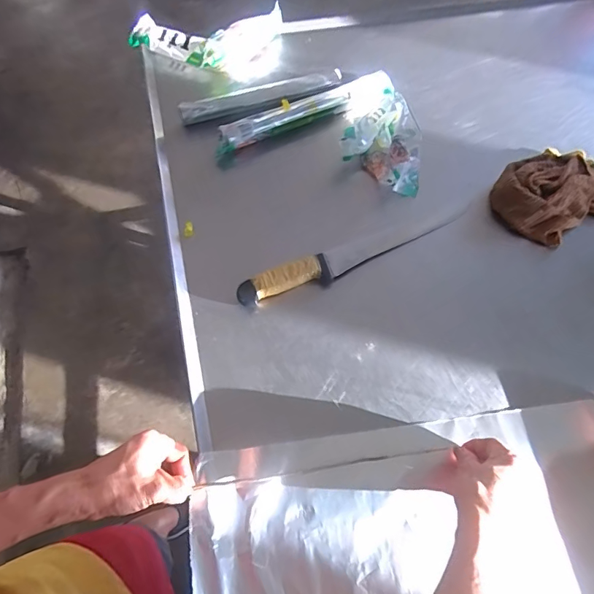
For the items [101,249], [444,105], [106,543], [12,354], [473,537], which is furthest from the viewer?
[101,249]

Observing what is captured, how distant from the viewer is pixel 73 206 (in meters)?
1.549

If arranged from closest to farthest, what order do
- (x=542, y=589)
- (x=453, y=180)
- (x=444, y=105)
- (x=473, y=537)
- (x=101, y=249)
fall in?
(x=473, y=537) → (x=542, y=589) → (x=453, y=180) → (x=444, y=105) → (x=101, y=249)

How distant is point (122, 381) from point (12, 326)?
0.428 m

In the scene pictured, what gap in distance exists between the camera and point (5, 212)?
4.922 ft

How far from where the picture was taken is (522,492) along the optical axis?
508 millimetres

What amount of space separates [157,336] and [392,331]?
95.9 cm

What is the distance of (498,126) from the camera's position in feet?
2.597

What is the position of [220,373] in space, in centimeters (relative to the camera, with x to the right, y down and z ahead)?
(-10.2, 10.2, 56.0)

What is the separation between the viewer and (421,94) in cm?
82.6

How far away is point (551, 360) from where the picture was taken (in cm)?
59.0

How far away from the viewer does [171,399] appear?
1.285 m

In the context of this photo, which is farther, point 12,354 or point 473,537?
point 12,354

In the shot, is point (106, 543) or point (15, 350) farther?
point (15, 350)

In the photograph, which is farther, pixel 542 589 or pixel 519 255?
pixel 519 255

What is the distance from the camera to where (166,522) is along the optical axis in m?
0.972

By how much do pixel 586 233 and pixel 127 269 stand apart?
134.6 centimetres

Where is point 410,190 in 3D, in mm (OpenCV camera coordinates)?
(189, -177, 702)

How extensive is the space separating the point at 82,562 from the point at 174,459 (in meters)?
0.187

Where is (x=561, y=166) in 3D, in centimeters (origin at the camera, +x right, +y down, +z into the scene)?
(44.0, -21.8, 70.1)

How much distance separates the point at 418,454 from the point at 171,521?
72.6cm

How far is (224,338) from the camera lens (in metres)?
0.585

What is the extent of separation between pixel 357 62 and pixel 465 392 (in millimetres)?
666
